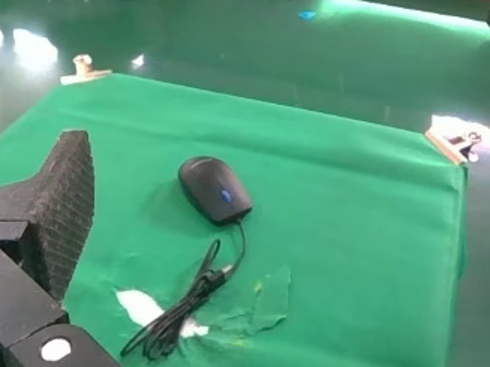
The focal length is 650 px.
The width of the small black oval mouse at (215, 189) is 6.1 cm.
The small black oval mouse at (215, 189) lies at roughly 74.4 cm from the camera.
